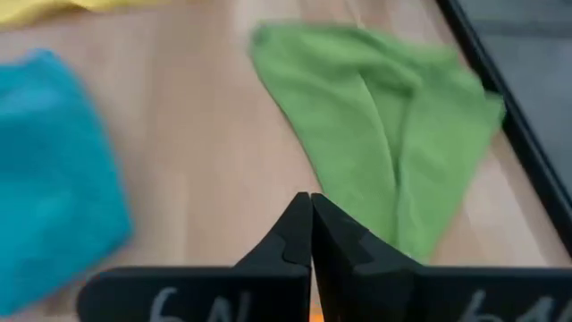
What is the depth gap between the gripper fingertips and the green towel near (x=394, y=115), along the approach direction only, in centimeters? 22.8cm
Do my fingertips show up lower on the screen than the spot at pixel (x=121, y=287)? No
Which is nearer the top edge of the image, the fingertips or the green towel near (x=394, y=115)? The green towel near (x=394, y=115)
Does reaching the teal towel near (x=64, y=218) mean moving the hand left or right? Left
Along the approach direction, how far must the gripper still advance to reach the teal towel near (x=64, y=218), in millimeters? 80mm
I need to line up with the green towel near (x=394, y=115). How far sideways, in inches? Right by 4.4in
